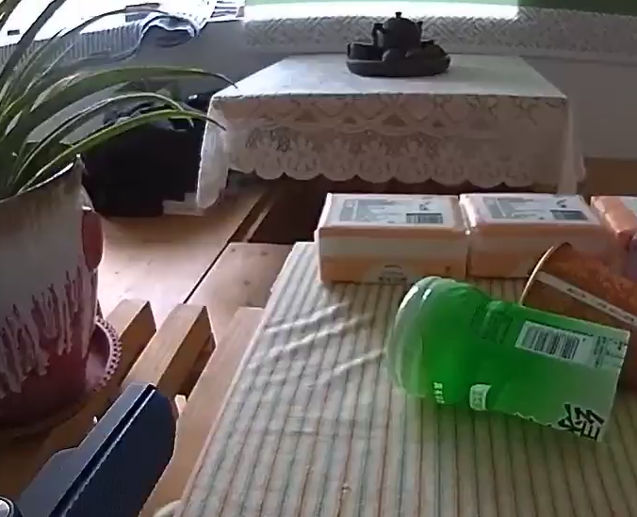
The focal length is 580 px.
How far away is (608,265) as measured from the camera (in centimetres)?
39.4

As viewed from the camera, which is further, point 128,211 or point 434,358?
point 128,211

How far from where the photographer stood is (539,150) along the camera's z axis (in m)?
1.03

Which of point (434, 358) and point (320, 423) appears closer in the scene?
point (434, 358)

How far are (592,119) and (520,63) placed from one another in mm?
439

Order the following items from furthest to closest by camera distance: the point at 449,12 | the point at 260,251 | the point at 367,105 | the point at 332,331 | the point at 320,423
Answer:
1. the point at 449,12
2. the point at 260,251
3. the point at 367,105
4. the point at 332,331
5. the point at 320,423

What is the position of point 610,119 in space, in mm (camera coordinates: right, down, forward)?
(919, -441, 1634)

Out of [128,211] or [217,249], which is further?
[128,211]

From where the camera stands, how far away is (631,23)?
148.4cm

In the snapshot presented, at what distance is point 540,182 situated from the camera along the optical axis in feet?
3.46

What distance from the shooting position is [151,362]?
0.40 m

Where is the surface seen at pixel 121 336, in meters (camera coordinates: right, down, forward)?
(-0.156, 0.062, 0.433)

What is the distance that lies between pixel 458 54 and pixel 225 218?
870 millimetres

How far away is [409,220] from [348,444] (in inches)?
7.72

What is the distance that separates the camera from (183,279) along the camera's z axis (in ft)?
3.66

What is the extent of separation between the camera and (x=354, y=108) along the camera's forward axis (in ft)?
3.54

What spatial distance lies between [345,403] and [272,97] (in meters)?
0.89

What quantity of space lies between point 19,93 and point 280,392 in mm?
237

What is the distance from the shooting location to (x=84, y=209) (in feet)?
1.06

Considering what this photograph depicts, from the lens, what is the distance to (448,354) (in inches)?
10.91

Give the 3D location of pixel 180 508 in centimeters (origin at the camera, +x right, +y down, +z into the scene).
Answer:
(-6.9, 11.9, 25.4)

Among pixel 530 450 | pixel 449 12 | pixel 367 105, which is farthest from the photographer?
pixel 449 12

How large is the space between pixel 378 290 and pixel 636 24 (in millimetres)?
1585
